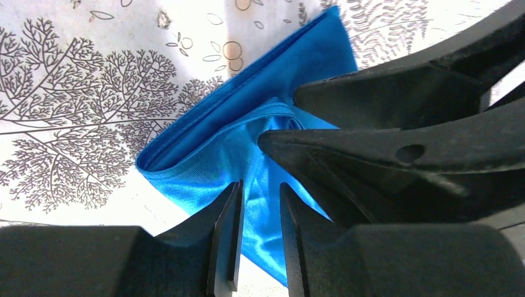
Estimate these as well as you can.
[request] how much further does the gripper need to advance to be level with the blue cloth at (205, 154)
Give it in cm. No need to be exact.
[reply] Projected onto the approach axis, the distance from the fingertips to the blue cloth at (205, 154) comes to 1 centimetre.
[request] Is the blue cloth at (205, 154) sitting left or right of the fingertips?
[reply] In the photo, the blue cloth at (205, 154) is found to the left of the gripper.
